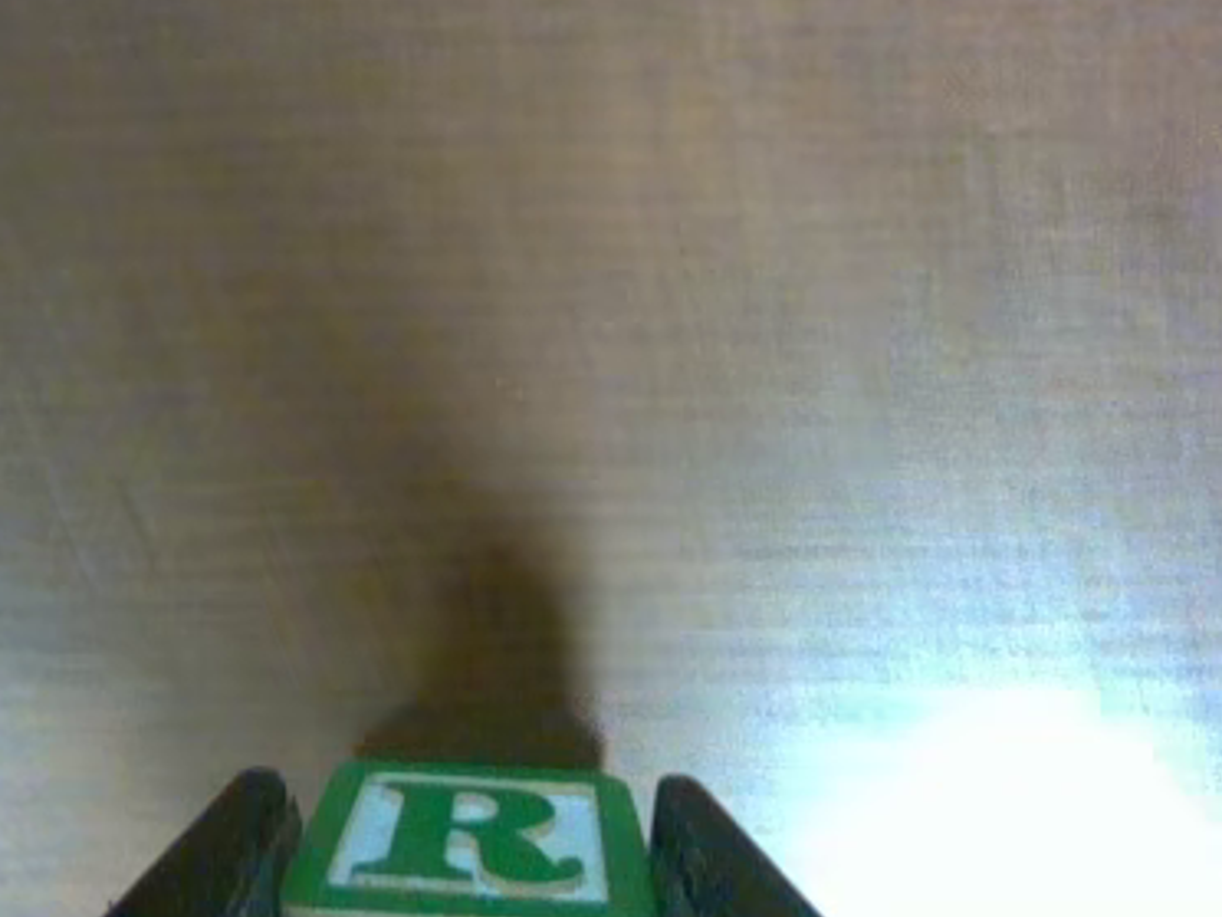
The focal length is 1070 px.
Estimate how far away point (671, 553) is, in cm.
10.7
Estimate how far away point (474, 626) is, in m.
0.109
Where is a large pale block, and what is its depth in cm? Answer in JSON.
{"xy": [464, 898], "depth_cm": 7.8}
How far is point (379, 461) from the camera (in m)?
0.105
